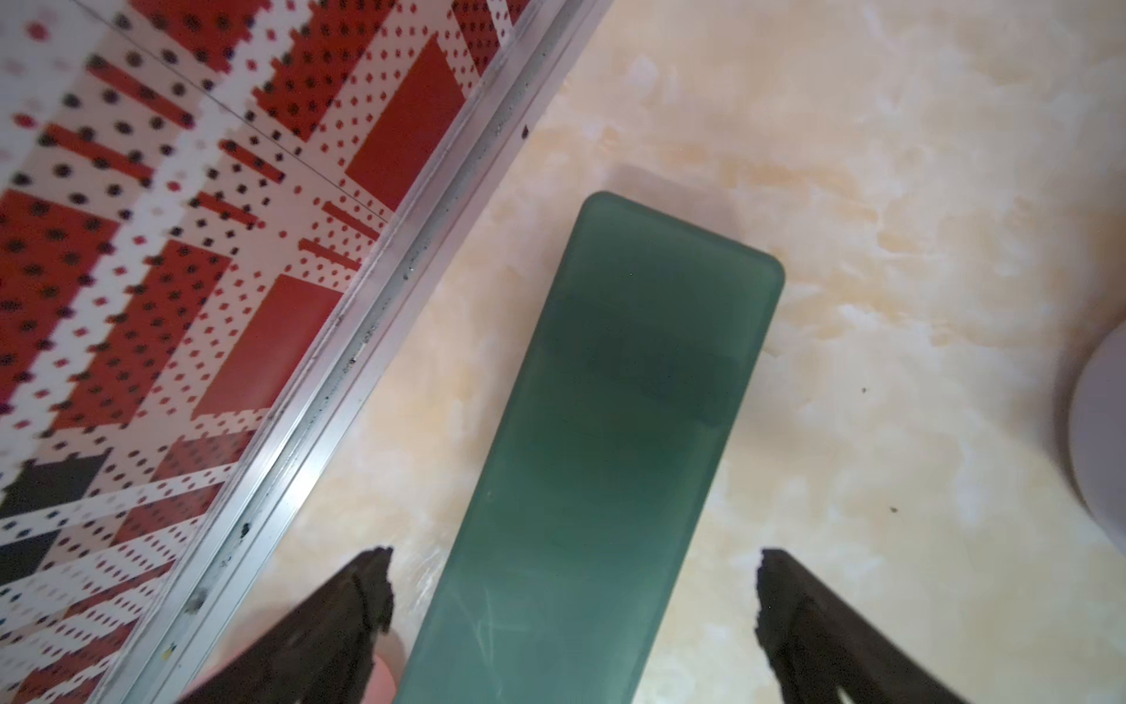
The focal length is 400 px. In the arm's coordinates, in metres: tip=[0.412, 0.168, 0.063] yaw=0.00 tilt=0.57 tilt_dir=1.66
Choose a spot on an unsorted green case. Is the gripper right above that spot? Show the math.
Unsorted green case: pixel (557, 582)
Where the gripper would land: (574, 532)
Gap right in the picture ≈ -0.005 m
Gap up in the picture ≈ -0.014 m
Picture right, in the arm's axes = (cos(yaw), sin(yaw)) = (cos(0.00), sin(0.00)) = (1.000, 0.000)
Picture up, in the arm's axes = (-sin(yaw), cos(yaw)) = (0.000, 1.000)
Move = gap right * picture right + gap up * picture up = -0.005 * (1.000, 0.000) + (-0.014) * (0.000, 1.000) = (-0.005, -0.014) m
New position = tip + move = (0.412, 0.168) + (-0.005, -0.014) = (0.407, 0.154) m
Length of the move = sqrt((-0.005)^2 + (-0.014)^2) = 0.015 m
Lined up (within 0.02 m)? 0.015 < 0.02, so yes
